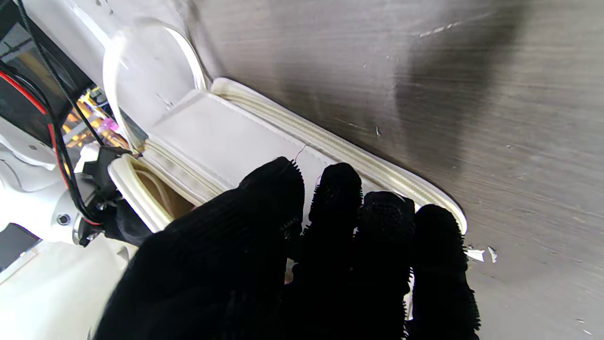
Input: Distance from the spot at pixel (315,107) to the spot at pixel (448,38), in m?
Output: Around 0.088 meters.
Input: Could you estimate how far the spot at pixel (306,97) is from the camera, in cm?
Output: Around 16.6 centimeters.
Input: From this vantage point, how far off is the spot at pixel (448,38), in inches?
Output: Around 3.5 inches.
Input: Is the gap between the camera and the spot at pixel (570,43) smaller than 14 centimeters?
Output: Yes.
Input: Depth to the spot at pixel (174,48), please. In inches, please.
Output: Around 9.6 inches.
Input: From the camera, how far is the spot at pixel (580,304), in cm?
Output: Around 14.3 centimeters.
